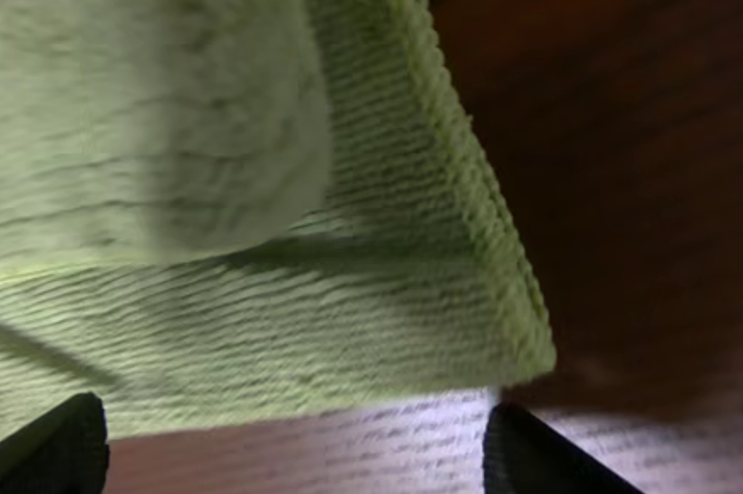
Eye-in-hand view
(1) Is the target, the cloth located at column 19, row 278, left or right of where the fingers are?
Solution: Left.
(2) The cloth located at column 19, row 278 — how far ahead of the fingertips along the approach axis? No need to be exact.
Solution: 4 cm.
